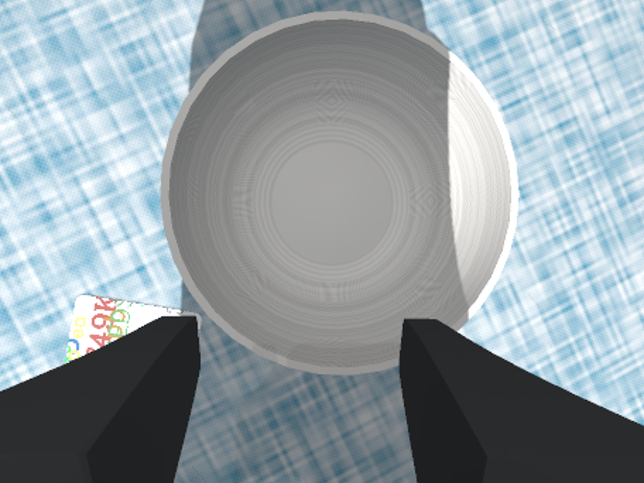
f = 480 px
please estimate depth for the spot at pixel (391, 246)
approx. 0.221 meters

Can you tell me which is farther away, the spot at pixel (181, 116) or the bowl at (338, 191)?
the bowl at (338, 191)

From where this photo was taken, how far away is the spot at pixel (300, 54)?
approx. 0.191 meters

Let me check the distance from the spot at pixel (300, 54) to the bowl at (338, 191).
approx. 0.060 meters

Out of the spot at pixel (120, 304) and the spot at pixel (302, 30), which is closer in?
the spot at pixel (302, 30)

